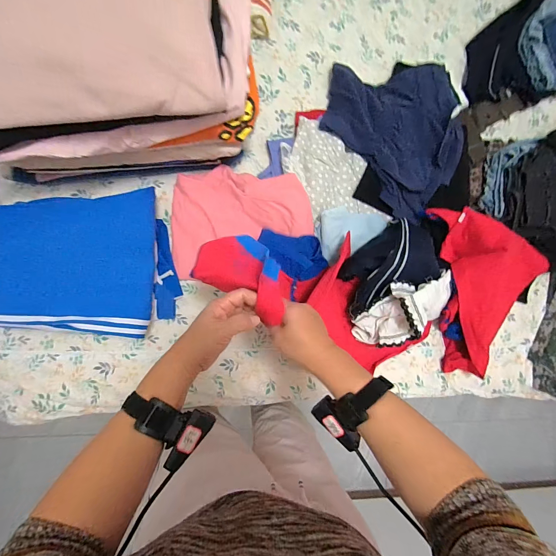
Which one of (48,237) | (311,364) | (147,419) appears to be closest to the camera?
(147,419)

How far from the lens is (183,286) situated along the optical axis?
72.6 centimetres

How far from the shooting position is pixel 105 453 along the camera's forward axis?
32.6 centimetres

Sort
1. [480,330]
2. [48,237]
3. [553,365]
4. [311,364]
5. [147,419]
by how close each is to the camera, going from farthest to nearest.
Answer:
1. [553,365]
2. [480,330]
3. [48,237]
4. [311,364]
5. [147,419]

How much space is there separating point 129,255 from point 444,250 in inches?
28.59

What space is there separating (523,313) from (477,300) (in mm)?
217

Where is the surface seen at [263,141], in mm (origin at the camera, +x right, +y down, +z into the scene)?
(-38, -346, 752)

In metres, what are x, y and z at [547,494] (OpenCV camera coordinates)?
(1.302, 1.045, 1.430)

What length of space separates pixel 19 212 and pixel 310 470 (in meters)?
0.782

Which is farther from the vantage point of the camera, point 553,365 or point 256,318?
point 553,365

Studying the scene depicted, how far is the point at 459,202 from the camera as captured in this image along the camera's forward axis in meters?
0.736

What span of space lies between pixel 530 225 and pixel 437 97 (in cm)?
38.6

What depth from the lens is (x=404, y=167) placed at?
72.2 cm

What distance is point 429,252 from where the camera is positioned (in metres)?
0.626

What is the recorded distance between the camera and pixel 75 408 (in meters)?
0.711

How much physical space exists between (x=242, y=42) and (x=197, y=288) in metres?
0.506

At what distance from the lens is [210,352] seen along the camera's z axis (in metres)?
0.356

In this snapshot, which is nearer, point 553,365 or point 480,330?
point 480,330

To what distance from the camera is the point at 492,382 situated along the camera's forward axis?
790 mm

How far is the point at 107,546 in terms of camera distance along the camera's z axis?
0.986 feet

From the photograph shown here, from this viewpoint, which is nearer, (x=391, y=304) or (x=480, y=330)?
(x=391, y=304)

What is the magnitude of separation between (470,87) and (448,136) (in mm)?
195

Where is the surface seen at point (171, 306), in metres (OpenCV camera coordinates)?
(-0.257, 0.070, 0.713)
